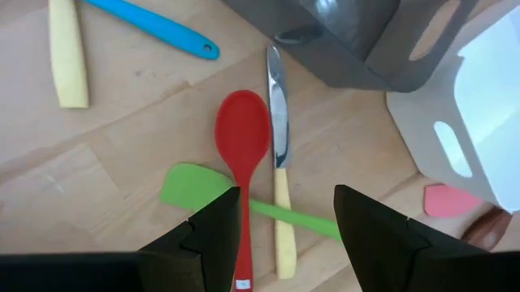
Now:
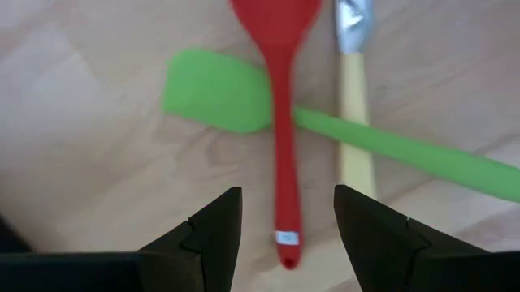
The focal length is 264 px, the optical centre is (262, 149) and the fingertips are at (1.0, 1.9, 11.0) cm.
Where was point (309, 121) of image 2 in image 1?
[258, 207]
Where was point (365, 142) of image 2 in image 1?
[290, 218]
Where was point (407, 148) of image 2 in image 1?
[311, 222]
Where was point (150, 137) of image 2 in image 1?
[147, 219]
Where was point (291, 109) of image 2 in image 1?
[248, 200]
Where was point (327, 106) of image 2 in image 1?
[268, 200]
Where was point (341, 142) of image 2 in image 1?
[276, 219]
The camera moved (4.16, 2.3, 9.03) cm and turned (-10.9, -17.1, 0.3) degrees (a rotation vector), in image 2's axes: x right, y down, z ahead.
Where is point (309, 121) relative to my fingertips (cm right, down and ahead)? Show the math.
Match in image 1: (258, 207)
Lens distortion: small
Corrected for the turn = (258, 207) rotated by (10.9, 17.1, -0.3) degrees = (338, 157)
Parallax in y = 157 - 121 = 36 px
Pixels from centre = 157 - 149 = 8 px
Depth = (focal length × move down - pixels from centre × move ahead) / parallax = (264 × 2.3 - 8 × 9.03) / 36 = (607.2 - 72.24) / 36 = 534.96 / 36 = 14.9 cm
Right of the camera = (x - centre x) × depth / focal length = (309 - 262) × 14.9 / 264 = 2.7 cm
Down from the camera = (y - centre y) × depth / focal length = (121 - 149) × 14.9 / 264 = -1.6 cm
Offset = (right, down, depth) - fingertips = (2.7, -1.6, 14.9) - (1.0, 1.9, 11.0) = (1.7, -3.5, 3.9) cm
Is that point where the fingertips would close? no
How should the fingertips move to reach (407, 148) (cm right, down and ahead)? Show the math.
Match in image 1: (311, 222)
Lens distortion: small
Corrected for the turn = (311, 222) rotated by (10.9, 17.1, -0.3) degrees = (397, 174)
Parallax in y = 174 - 148 = 26 px
Pixels from centre = 174 - 149 = 25 px
Depth = (focal length × move down - pixels from centre × move ahead) / parallax = (264 × 2.3 - 25 × 9.03) / 26 = (607.2 - 225.75) / 26 = 381.45 / 26 = 14.7 cm
Right of the camera = (x - centre x) × depth / focal length = (407 - 262) × 14.7 / 264 = 8.1 cm
Down from the camera = (y - centre y) × depth / focal length = (148 - 149) × 14.7 / 264 = -0.1 cm
Offset = (right, down, depth) - fingertips = (8.1, -0.1, 14.7) - (1.0, 1.9, 11.0) = (7.1, -2.0, 3.7) cm
Is that point where the fingertips would close? no
